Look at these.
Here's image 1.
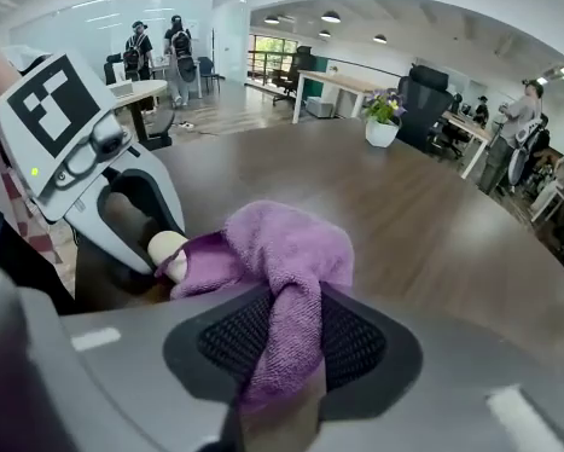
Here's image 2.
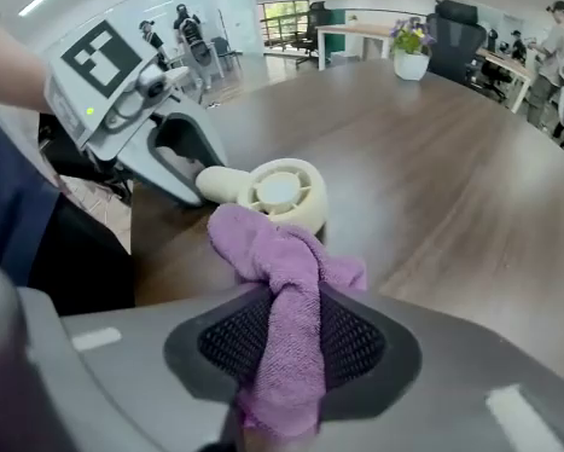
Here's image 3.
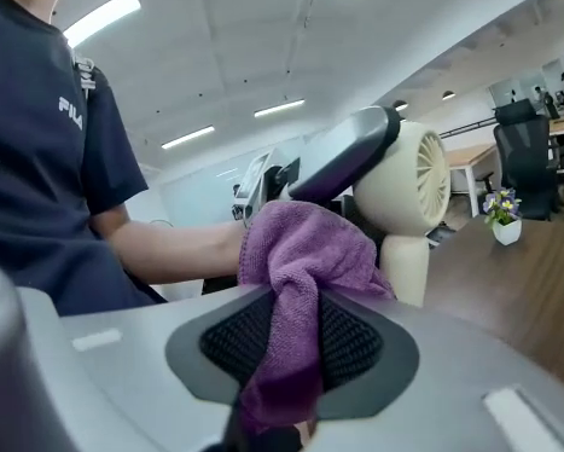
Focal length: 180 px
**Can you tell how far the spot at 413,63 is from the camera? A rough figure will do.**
About 176 centimeters

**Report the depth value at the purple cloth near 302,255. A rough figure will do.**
About 11 centimeters

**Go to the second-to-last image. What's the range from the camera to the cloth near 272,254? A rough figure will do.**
About 11 centimeters

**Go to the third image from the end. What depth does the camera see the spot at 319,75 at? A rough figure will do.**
About 168 centimeters

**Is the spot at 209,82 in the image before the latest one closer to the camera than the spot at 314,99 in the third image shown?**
Yes

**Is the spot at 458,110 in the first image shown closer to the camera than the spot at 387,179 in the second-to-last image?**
No

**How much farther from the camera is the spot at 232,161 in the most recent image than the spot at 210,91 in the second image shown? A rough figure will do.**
231 centimeters

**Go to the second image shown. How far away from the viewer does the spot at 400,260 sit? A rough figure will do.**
About 14 centimeters

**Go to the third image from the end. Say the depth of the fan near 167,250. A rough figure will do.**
About 16 centimeters

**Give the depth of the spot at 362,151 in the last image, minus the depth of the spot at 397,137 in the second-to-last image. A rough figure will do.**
-13 centimeters

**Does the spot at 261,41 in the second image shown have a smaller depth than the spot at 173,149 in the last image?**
Yes

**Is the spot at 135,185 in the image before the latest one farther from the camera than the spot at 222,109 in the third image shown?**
No

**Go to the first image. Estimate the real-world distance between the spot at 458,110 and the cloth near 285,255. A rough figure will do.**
About 449 centimeters

